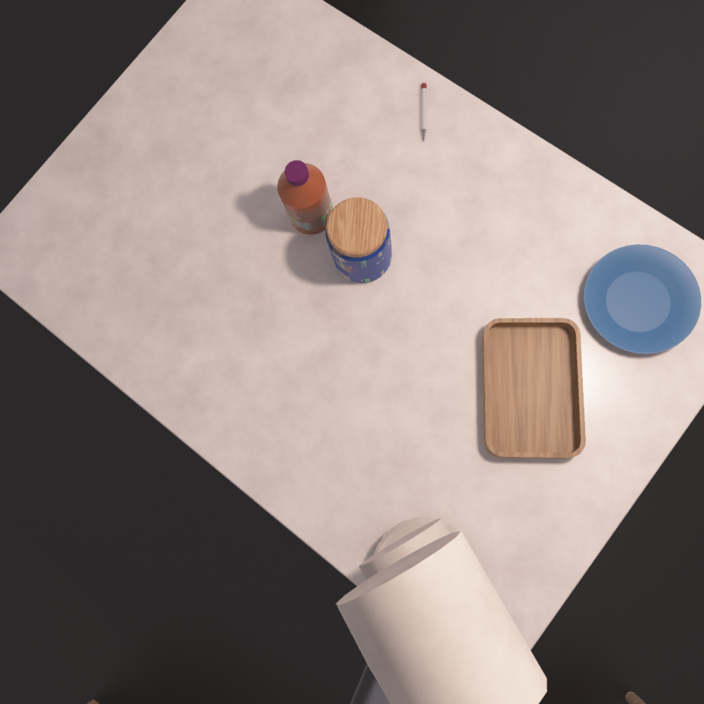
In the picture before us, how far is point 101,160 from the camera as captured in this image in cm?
104.8

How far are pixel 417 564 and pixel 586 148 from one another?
1831 mm

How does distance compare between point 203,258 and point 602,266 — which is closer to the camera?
point 602,266

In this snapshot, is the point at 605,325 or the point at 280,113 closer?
the point at 605,325

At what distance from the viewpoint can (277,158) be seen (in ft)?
3.35

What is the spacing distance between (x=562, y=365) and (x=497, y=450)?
6.03 inches

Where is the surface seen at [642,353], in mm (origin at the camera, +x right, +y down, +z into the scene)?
(386, 1, 897)

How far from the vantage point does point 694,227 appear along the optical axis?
1910 mm

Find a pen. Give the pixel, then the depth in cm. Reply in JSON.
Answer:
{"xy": [424, 109], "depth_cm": 100.8}

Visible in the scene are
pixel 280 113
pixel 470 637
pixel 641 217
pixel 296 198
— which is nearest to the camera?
pixel 470 637

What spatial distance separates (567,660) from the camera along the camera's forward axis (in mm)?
1719

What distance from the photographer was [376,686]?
0.46 meters

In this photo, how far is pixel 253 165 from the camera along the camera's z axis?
3.358 feet

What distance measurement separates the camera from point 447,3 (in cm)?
211.9

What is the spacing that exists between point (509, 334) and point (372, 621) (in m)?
0.57

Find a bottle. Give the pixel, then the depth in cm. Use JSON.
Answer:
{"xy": [305, 197], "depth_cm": 88.8}

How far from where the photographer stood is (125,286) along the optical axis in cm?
100.3

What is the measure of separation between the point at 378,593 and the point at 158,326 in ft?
2.15

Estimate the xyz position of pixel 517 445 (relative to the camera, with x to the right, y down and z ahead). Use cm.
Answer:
(22.3, 12.6, 90.5)
